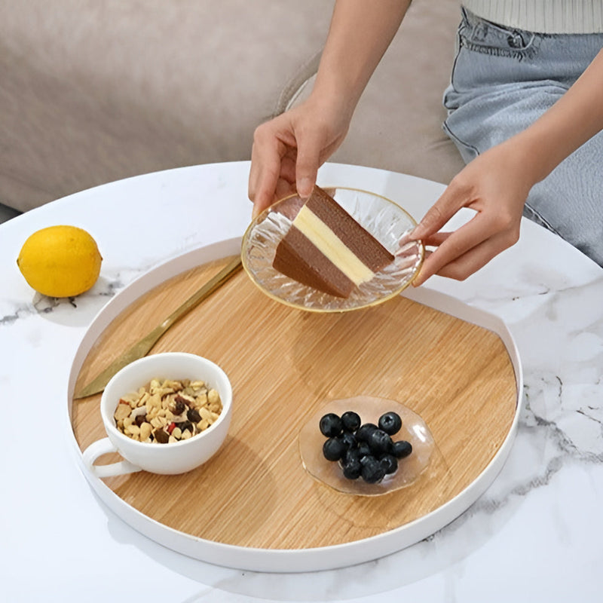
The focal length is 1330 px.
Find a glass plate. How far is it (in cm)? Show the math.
Pixel: (368, 218)
Edge pixels: (243, 258), (422, 246)
Size in pixels = sqrt((422 - 243)^2 + (258 - 246)^2) = 179 px
True size: about 15.3 cm
Distance from the camera = focal length * true size / size in pixels = 1330 * 15.3 / 179 = 113.7 cm
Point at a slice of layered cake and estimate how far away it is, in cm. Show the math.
Pixel: (329, 248)
Edge pixels: (289, 230), (378, 270)
Size in pixels = sqrt((378 - 289)^2 + (270 - 230)^2) = 98 px
True size: about 8.2 cm
Distance from the camera = focal length * true size / size in pixels = 1330 * 8.2 / 98 = 111.3 cm
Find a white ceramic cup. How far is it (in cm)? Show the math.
Pixel: (159, 451)
Edge pixels: (94, 474), (221, 368)
Size in pixels = sqrt((221 - 94)^2 + (474 - 368)^2) = 165 px
True size: about 12.3 cm
Distance from the camera = focal length * true size / size in pixels = 1330 * 12.3 / 165 = 99.1 cm
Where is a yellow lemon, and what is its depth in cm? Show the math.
Pixel: (60, 261)
Edge pixels: (16, 260), (100, 262)
Size in pixels = sqrt((100 - 16)^2 + (262 - 260)^2) = 84 px
True size: about 7.2 cm
Distance from the camera = focal length * true size / size in pixels = 1330 * 7.2 / 84 = 114.0 cm
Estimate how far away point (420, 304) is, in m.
1.171
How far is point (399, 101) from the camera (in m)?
1.505
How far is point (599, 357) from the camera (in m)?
1.112
